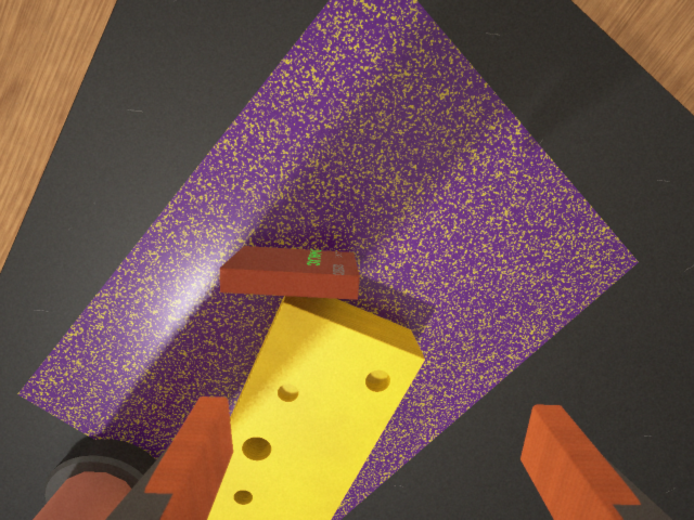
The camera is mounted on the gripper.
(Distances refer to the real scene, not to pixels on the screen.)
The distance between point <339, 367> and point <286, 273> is 8.0 cm.
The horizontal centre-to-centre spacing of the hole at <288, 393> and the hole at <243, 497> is 10.0 cm.
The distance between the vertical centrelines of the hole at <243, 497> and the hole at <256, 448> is 4.7 cm.
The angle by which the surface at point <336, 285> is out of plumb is 90 degrees.
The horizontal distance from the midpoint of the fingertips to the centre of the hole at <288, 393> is 9.4 cm.
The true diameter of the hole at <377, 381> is 1.8 cm.
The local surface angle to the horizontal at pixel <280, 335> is 0 degrees.
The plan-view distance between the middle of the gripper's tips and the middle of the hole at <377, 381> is 7.8 cm.
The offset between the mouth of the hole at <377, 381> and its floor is 0.9 cm.
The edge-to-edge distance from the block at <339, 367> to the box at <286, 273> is 1.0 cm.
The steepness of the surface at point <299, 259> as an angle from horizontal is 90 degrees.
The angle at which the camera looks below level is 74 degrees.
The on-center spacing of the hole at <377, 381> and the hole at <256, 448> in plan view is 10.3 cm.
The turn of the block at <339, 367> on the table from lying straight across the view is 65 degrees.
